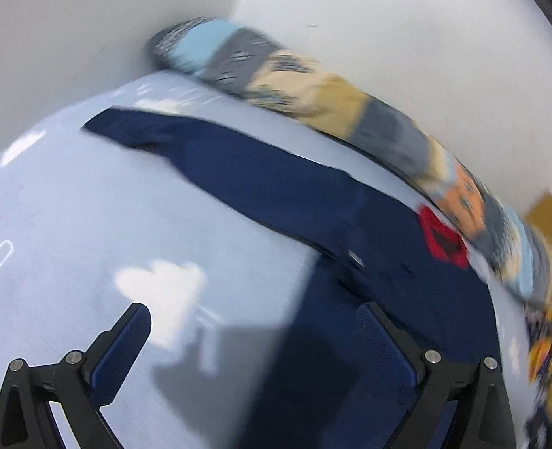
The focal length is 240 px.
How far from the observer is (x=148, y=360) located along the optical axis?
6.67 inches

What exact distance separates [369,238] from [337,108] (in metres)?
0.337

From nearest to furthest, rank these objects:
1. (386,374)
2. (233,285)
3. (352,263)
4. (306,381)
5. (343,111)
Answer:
(386,374) < (306,381) < (233,285) < (352,263) < (343,111)

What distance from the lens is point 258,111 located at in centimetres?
55.6

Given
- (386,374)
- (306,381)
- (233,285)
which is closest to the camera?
(386,374)

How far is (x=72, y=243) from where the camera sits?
0.201 meters

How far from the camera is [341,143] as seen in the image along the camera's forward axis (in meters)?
0.587

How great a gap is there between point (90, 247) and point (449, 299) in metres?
0.553

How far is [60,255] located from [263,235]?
247mm

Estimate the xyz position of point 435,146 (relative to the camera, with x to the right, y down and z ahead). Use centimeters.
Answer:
(45.0, -22.0, 55.5)

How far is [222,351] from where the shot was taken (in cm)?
19.9

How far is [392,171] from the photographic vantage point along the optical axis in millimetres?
583

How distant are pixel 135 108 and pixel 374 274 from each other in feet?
1.757

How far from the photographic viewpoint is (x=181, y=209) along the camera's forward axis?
0.946ft

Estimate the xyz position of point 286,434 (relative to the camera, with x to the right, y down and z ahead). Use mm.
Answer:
(15, 186, 158)

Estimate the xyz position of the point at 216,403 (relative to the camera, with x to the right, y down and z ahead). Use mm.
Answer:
(-48, 154, 165)

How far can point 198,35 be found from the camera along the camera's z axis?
1.610ft

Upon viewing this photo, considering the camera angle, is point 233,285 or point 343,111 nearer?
point 233,285

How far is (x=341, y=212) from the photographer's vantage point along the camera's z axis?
0.376m

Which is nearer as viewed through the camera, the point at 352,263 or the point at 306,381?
the point at 306,381

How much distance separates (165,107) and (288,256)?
40.7 centimetres

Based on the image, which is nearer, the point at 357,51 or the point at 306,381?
the point at 306,381

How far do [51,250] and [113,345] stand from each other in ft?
0.728
